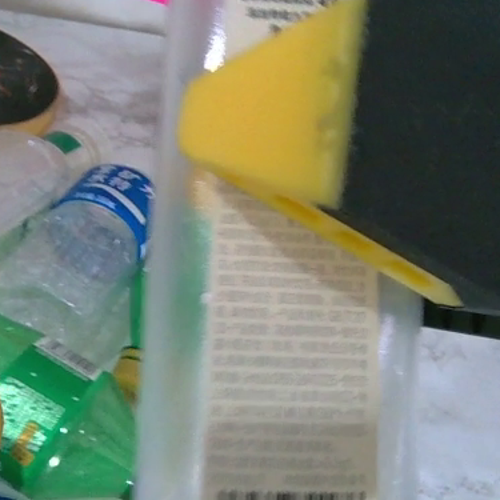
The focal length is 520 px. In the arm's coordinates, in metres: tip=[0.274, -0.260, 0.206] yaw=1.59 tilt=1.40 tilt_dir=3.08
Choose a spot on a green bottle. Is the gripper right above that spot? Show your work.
Green bottle: pixel (68, 427)
Where the gripper would land: (254, 408)
Offset right in the image ~ -0.021 m
Offset up in the image ~ 0.060 m (measured in the arm's xy plane; from this camera angle, the point appears below the landing spot)
Image right, in the arm's axes = (cos(yaw), sin(yaw)) = (cos(1.59), sin(1.59)) = (-0.019, 1.000)
Image up, in the arm's axes = (-sin(yaw), cos(yaw)) = (-1.000, -0.019)
Move = offset right * image right + offset up * image up = -0.021 * (-0.019, 1.000) + 0.060 * (-1.000, -0.019) = (-0.060, -0.022) m
New position = tip + move = (0.274, -0.260) + (-0.060, -0.022) = (0.214, -0.282) m
Distance to move = sqrt((-0.060)**2 + (-0.022)**2) = 0.064 m
Lined up (within 0.02 m)? 0.064 >= 0.02, so no
